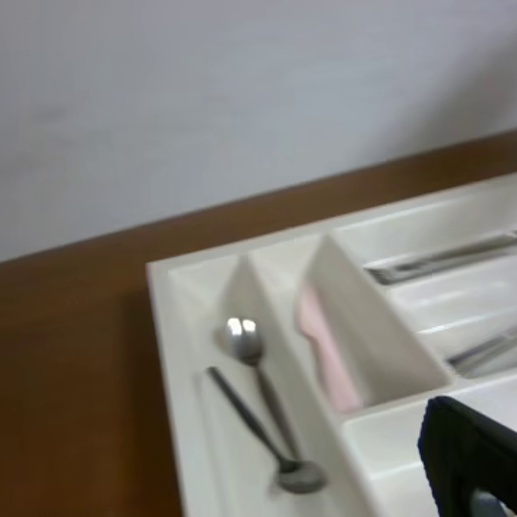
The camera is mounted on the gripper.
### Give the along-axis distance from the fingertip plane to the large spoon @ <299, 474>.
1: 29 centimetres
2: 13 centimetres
2

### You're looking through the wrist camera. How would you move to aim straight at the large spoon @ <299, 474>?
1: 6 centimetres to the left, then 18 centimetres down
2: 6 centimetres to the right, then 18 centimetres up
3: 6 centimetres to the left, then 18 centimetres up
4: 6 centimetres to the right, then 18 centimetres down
4

